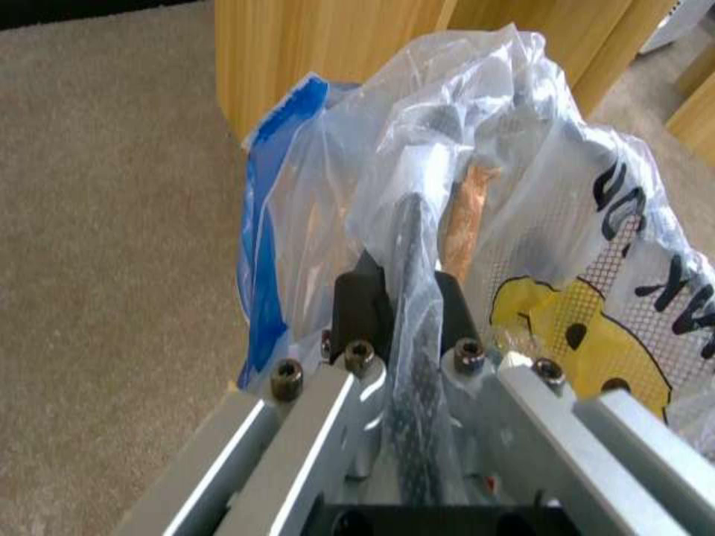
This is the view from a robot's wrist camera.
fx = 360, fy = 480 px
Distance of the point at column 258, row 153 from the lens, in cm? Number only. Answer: 16.8
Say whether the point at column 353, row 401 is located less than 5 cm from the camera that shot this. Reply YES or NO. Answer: NO
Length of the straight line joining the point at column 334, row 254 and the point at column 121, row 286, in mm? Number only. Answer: 469
